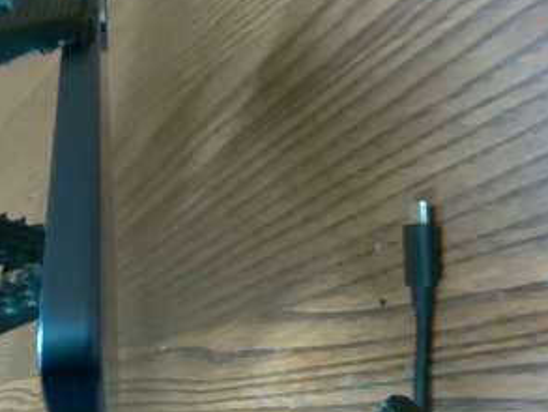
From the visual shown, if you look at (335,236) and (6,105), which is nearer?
(335,236)

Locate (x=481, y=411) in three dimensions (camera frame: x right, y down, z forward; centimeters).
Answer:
(6.0, 6.1, 19.3)

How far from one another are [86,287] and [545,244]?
0.147 m

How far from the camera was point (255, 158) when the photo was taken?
0.268 m

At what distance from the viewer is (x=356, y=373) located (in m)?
0.224

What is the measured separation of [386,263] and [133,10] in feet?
0.734

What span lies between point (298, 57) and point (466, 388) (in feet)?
0.457

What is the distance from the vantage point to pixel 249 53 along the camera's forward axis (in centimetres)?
27.7

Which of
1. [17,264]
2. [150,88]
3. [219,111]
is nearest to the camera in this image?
[17,264]

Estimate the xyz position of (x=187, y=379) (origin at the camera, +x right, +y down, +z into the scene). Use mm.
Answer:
(-42, 82, 288)

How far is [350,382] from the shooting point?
0.738ft

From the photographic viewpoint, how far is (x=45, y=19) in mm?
119

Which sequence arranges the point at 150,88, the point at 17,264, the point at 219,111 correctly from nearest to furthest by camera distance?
the point at 17,264 < the point at 219,111 < the point at 150,88

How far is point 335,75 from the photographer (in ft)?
0.792

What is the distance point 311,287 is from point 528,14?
117 mm

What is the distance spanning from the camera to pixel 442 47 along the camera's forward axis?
21.2 cm

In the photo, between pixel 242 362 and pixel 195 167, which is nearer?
pixel 242 362

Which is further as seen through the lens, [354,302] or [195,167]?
[195,167]

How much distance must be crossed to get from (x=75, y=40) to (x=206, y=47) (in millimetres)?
183

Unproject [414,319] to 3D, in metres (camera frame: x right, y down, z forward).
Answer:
(0.045, 0.037, 0.211)

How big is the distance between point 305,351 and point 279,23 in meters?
0.137

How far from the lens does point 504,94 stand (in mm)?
196

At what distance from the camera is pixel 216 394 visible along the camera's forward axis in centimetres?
27.3
